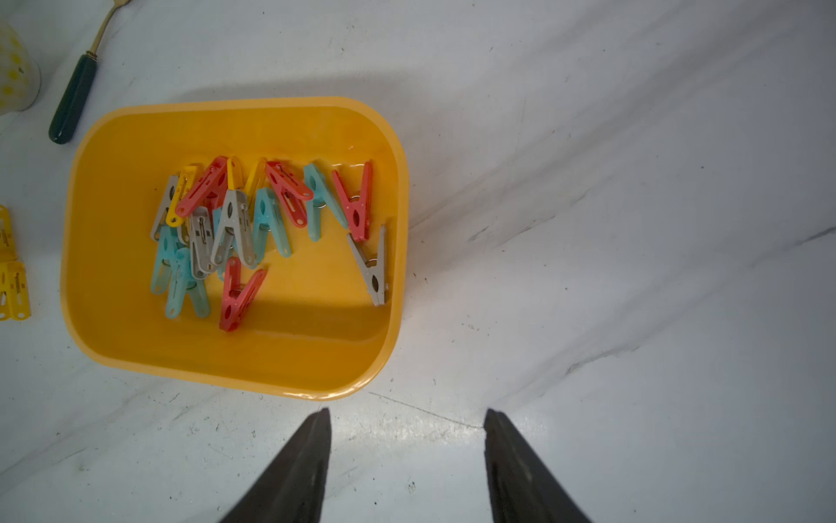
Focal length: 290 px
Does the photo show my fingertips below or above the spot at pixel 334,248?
below
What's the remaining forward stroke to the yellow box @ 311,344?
118 mm
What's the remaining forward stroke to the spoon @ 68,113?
247 mm
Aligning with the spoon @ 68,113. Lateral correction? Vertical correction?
left 333 mm, up 81 mm
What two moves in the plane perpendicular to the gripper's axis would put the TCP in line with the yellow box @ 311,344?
left 79 mm, down 70 mm
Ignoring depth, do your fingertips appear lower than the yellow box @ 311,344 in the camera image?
yes
